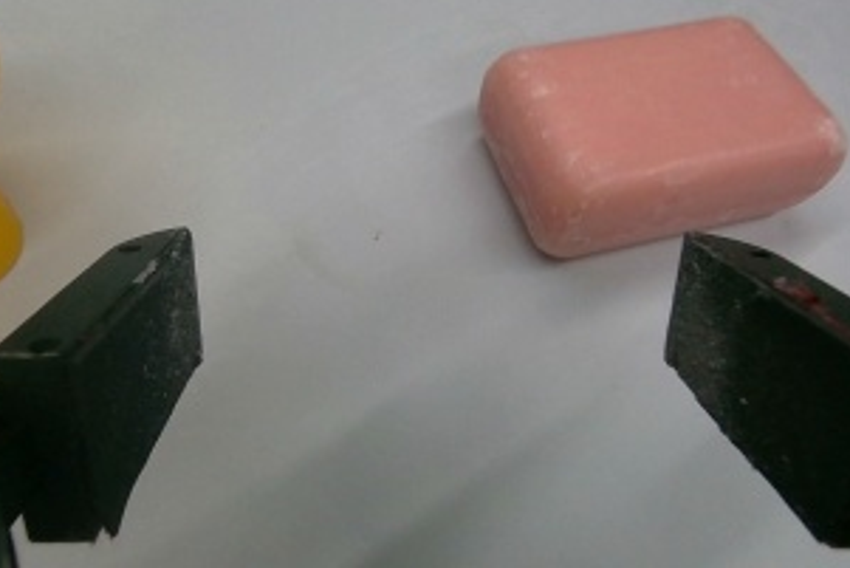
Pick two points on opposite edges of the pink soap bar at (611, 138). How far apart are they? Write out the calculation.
True size ~ 7.7 cm
Edges: (499, 163), (811, 95)
Apparent size = sqrt((811 - 499)**2 + (163 - 95)**2) = 319 px
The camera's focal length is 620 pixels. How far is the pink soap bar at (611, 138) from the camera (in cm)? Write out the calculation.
Distance = focal length * true size / apparent size = 620 * 7.7 / 319 = 15.0 cm
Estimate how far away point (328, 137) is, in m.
0.18
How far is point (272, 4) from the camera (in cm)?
20.9
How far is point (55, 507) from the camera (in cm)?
6.4
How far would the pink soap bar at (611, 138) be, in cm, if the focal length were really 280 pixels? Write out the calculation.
Distance = focal length * true size / apparent size = 280 * 7.7 / 319 = 6.8 cm
